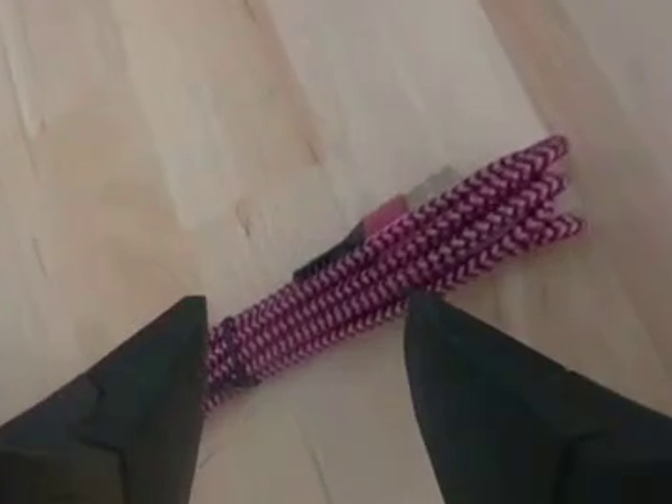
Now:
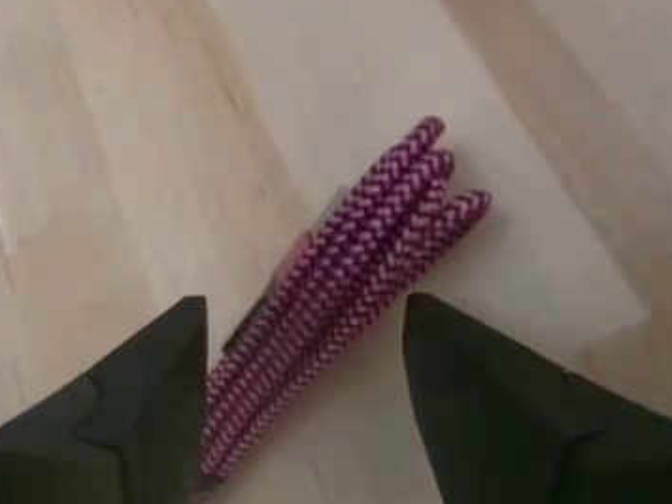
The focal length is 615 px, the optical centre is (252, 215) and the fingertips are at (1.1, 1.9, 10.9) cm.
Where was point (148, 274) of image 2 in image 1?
[162, 161]
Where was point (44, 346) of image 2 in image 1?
[64, 224]
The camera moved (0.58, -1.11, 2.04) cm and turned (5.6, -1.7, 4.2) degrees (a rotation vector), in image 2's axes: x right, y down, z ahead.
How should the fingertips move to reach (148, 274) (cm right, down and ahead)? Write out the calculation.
Same point in image 1: (162, 161)
Lens distortion: small
Corrected for the turn = (162, 161) rotated by (-5.6, 1.7, -4.2) degrees = (179, 227)
Shift in y = 227 - 274 = -47 px
Pixels from centre = 227 - 215 = 12 px
Depth = (focal length × move down - pixels from centre × move ahead) / shift = (615 × (-1.11) - 12 × 2.04) / (-47) = (-682.65 - 24.48) / (-47) = -707.13 / (-47) = 15.0 cm
Right of the camera = (x - centre x) × depth / focal length = (148 - 252) × 15.0 / 615 = -2.5 cm
Down from the camera = (y - centre y) × depth / focal length = (274 - 215) × 15.0 / 615 = 1.4 cm
Offset = (right, down, depth) - fingertips = (-2.5, 1.4, 15.0) - (1.1, 1.9, 10.9) = (-3.6, -0.5, 4.1) cm
If I closed now, would that point be between the fingertips? no
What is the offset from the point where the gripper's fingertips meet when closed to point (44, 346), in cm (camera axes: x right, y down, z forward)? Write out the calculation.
Same point in image 1: (64, 224)
Lens distortion: small
Corrected for the turn = (64, 224) rotated by (-5.6, 1.7, -4.2) degrees = (86, 297)
Shift in y = 297 - 346 = -49 px
Pixels from centre = 297 - 215 = 82 px
Depth = (focal length × move down - pixels from centre × move ahead) / shift = (615 × (-1.11) - 82 × 2.04) / (-49) = (-682.65 - 167.28) / (-49) = -849.93 / (-49) = 17.3 cm
Right of the camera = (x - centre x) × depth / focal length = (44 - 252) × 17.3 / 615 = -5.9 cm
Down from the camera = (y - centre y) × depth / focal length = (346 - 215) × 17.3 / 615 = 3.7 cm
Offset = (right, down, depth) - fingertips = (-5.9, 3.7, 17.3) - (1.1, 1.9, 10.9) = (-7.0, 1.8, 6.4) cm
If I closed now, would that point be between the fingertips? no
